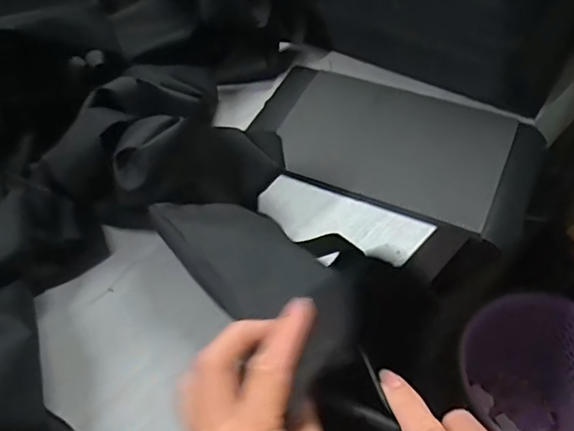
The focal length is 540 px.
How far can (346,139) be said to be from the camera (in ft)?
1.82

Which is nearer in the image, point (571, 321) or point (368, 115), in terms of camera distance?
point (368, 115)

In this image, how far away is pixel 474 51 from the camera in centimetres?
52.2

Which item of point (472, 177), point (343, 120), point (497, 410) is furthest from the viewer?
point (497, 410)

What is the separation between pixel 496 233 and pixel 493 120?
13.3 cm

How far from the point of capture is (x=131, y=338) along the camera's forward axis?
17.45 inches

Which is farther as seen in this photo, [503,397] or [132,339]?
[503,397]

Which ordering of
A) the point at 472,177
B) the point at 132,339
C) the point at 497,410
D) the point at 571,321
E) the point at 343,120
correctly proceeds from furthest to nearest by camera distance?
the point at 497,410 > the point at 571,321 > the point at 343,120 > the point at 472,177 > the point at 132,339

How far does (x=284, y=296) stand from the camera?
13.03 inches

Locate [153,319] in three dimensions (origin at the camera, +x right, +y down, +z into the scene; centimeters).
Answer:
(-11.1, 8.7, 45.3)

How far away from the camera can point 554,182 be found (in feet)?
2.86

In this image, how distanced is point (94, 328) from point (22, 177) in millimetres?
151

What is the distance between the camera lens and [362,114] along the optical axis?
57.1 centimetres

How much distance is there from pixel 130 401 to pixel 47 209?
0.613ft

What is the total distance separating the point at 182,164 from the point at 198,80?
0.613ft

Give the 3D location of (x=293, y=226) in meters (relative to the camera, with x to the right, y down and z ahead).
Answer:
(0.006, 0.010, 0.490)

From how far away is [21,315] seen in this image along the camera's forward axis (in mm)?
396

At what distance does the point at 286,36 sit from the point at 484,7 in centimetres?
21.0

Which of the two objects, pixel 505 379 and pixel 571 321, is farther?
pixel 505 379

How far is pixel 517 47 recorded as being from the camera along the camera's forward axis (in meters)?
0.51

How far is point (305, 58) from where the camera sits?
64.1 cm

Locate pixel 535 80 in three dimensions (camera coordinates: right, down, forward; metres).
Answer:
(0.245, -0.133, 0.534)

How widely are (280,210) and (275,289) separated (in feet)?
0.58
